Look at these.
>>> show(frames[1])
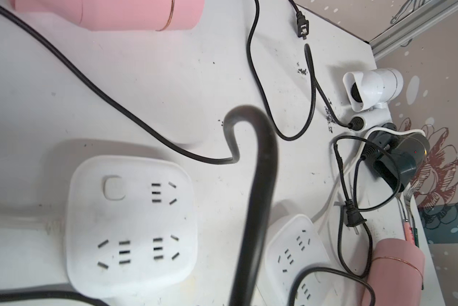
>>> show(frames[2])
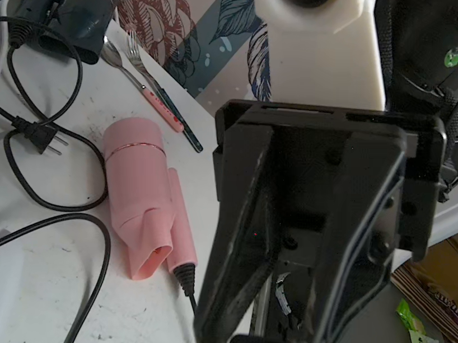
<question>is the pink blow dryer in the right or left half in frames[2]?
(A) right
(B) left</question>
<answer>B</answer>
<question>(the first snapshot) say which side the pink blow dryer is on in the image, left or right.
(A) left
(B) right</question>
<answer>A</answer>
